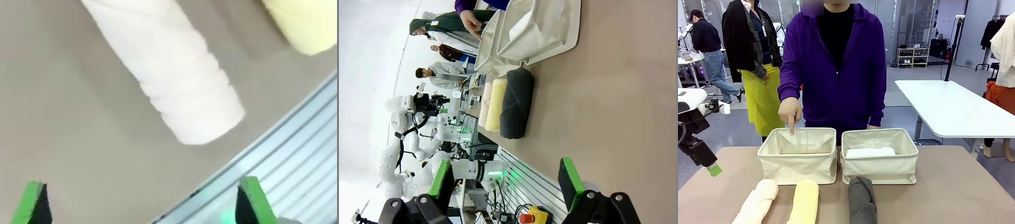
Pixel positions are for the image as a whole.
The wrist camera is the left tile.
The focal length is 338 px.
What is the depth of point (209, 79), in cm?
30.1
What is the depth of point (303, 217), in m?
0.56
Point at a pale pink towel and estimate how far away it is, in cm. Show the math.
Position in the image: (154, 33)
Endpoints: (121, 61), (187, 18)
Size in the image = √((187 − 121)² + (61 − 18)²) = 79 px
Physical size ≈ 7.2 cm
Depth = focal length × physical size ÷ size in the image = 338 × 7.2 ÷ 79 = 30.8 cm
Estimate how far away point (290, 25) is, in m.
0.32
